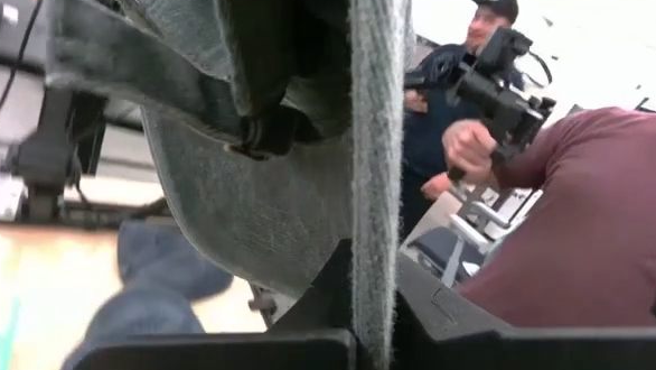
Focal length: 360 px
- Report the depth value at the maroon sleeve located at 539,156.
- roughly 712 mm
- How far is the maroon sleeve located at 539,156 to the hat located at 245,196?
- roughly 711 mm
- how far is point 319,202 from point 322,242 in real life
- roughly 17 mm
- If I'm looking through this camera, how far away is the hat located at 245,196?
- roughly 168 mm
